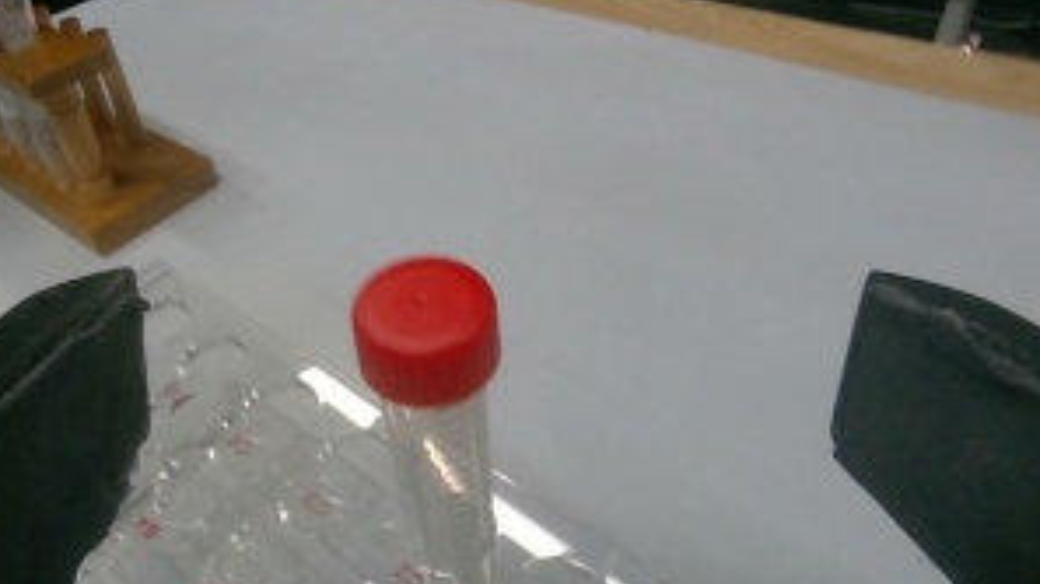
(1) After the wrist spins the camera 180 degrees about its viewing axis, where does the wooden rack at [138, 176] appear, left or right?
Solution: right
(2) Tapping the wooden rack at [138, 176] on its right edge sends it which way, toward the centre or away from the centre of the image?
Solution: away from the centre
